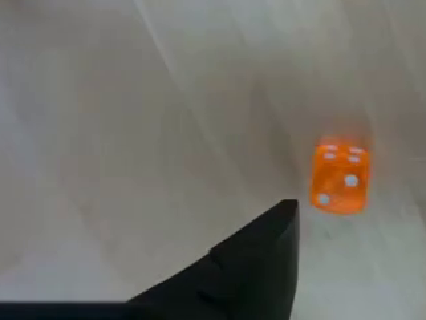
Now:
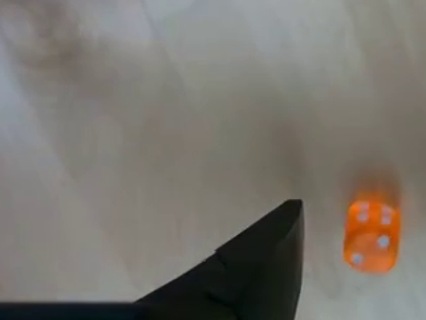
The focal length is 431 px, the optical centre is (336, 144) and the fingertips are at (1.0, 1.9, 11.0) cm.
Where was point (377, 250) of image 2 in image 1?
[345, 191]
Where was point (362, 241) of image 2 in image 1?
[329, 181]
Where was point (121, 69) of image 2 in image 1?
out of view
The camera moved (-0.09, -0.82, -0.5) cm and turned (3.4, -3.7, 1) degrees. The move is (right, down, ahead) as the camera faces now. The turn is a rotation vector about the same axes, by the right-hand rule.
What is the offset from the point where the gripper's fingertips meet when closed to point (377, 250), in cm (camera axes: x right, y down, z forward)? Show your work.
In image 1: (345, 191)
Lens distortion: small
With the camera's turn undone = (345, 191) rotated by (-3.4, 3.7, -1) degrees = (374, 217)
Disparity in y = 217 − 250 = -33 px
Pixels from centre = 217 − 144 = 73 px
Depth = (focal length × move down − pixels from centre × move ahead) ÷ disparity = (431 × (-0.82) − 73 × (-0.5)) ÷ (-33) = (-353.42 − (-36.5)) ÷ (-33) = -316.92 ÷ (-33) = 9.6 cm
Right of the camera = (x − centre x) × depth ÷ focal length = (377 − 336) × 9.6 ÷ 431 = 0.9 cm
Down from the camera = (y − centre y) × depth ÷ focal length = (250 − 144) × 9.6 ÷ 431 = 2.4 cm
From the fingertips = (right, down, depth) − fingertips = (0.9, 2.4, 9.6) − (1.0, 1.9, 11.0) = (-0.1, 0.5, -1.4) cm
If I closed now, would that point be between the fingertips? yes
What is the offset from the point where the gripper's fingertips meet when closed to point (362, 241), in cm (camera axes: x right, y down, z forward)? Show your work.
In image 1: (329, 181)
Lens distortion: small
With the camera's turn undone = (329, 181) rotated by (-3.4, 3.7, -1) degrees = (358, 207)
Disparity in y = 207 − 241 = -34 px
Pixels from centre = 207 − 144 = 63 px
Depth = (focal length × move down − pixels from centre × move ahead) ÷ disparity = (431 × (-0.82) − 63 × (-0.5)) ÷ (-34) = (-353.42 − (-31.5)) ÷ (-34) = -321.92 ÷ (-34) = 9.5 cm
Right of the camera = (x − centre x) × depth ÷ focal length = (362 − 336) × 9.5 ÷ 431 = 0.6 cm
Down from the camera = (y − centre y) × depth ÷ focal length = (241 − 144) × 9.5 ÷ 431 = 2.1 cm
From the fingertips = (right, down, depth) − fingertips = (0.6, 2.1, 9.5) − (1.0, 1.9, 11.0) = (-0.4, 0.2, -1.5) cm
If I closed now, would that point be between the fingertips? yes
